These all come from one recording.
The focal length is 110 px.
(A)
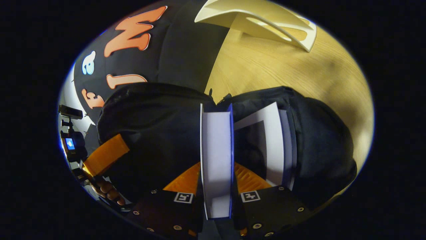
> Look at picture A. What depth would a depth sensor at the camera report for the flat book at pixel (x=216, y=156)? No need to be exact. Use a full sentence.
The image puts the flat book at pixel (x=216, y=156) at a depth of 109 mm.
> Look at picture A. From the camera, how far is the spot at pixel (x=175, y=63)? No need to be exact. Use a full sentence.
The z-distance from the camera to the spot at pixel (x=175, y=63) is 459 mm.
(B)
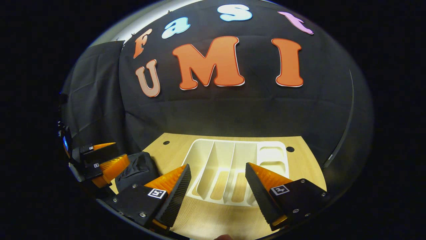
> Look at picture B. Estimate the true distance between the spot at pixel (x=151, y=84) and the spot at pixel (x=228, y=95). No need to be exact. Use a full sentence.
The direct distance between the spot at pixel (x=151, y=84) and the spot at pixel (x=228, y=95) works out to 549 mm.
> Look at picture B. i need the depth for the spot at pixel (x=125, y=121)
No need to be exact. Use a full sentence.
The distance between the camera and the spot at pixel (x=125, y=121) comes out to 857 mm.
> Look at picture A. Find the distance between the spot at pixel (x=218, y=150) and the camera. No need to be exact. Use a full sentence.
By my estimate, the spot at pixel (x=218, y=150) is 110 mm from the camera.
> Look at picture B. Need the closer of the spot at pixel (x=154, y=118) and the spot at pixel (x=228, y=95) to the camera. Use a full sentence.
In the comparison between the spot at pixel (x=154, y=118) and the spot at pixel (x=228, y=95), the closer to the camera is the spot at pixel (x=228, y=95).
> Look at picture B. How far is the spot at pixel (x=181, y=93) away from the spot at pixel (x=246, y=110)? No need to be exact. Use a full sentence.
From the spot at pixel (x=181, y=93) to the spot at pixel (x=246, y=110) it is 381 mm.
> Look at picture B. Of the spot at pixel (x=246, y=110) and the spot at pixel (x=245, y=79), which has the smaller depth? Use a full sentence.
Comparing the spot at pixel (x=246, y=110) and the spot at pixel (x=245, y=79), the smaller distance from the camera belongs to the spot at pixel (x=245, y=79).
